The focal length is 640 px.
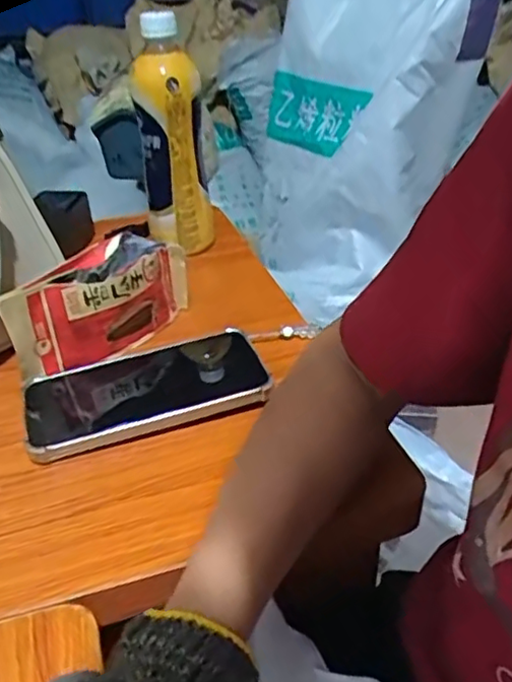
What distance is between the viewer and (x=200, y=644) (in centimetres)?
24.9

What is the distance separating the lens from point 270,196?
1.19 m

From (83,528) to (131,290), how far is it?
188 millimetres

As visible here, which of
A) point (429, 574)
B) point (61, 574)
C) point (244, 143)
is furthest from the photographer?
point (244, 143)

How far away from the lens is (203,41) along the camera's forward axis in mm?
1660

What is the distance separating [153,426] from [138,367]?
10.1cm

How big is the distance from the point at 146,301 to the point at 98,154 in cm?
128.4

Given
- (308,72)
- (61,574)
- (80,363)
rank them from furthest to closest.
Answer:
(308,72) > (80,363) > (61,574)

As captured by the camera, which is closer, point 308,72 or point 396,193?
point 396,193

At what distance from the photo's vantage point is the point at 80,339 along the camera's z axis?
0.47 metres

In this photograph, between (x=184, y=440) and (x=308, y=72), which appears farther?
(x=308, y=72)

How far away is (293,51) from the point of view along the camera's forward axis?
109.3 cm

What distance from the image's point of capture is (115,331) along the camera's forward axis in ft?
1.61

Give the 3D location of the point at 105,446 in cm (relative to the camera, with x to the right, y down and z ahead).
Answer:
(-9.9, 6.9, 41.9)

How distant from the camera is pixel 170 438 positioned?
1.404ft

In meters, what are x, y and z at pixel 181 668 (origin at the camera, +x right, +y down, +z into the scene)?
(-0.028, 0.124, 0.240)

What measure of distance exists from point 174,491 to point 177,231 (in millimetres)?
314

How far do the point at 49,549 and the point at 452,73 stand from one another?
852 mm

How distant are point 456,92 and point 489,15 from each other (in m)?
0.11

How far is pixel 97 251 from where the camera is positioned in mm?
492

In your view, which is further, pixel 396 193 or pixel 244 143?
pixel 244 143

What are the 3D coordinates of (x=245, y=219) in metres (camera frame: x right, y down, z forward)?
(-0.029, -0.328, 1.754)

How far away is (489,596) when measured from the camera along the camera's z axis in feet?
0.93
